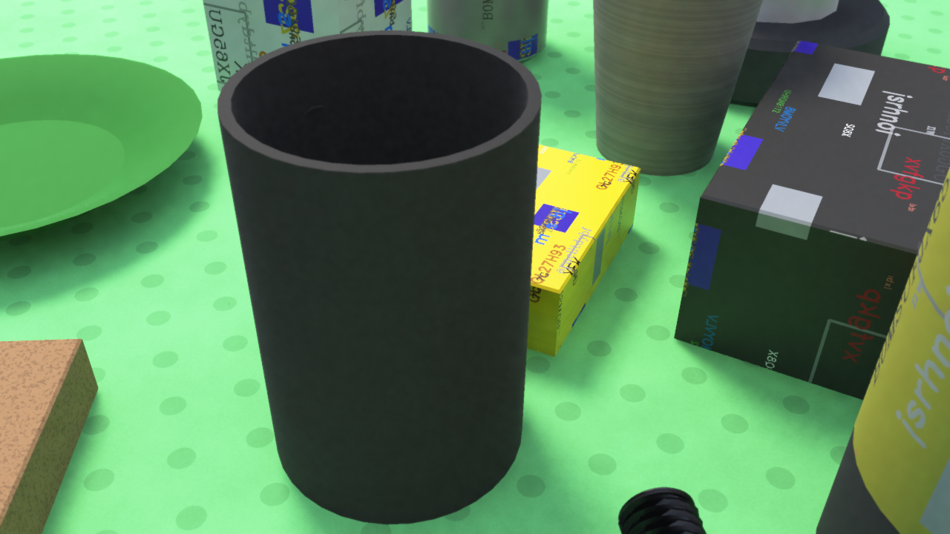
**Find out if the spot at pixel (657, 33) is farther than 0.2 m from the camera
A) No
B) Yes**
B

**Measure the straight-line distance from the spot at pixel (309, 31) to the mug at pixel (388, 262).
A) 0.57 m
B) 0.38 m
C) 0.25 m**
C

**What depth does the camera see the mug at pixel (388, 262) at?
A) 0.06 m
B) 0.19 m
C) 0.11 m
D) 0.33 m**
B

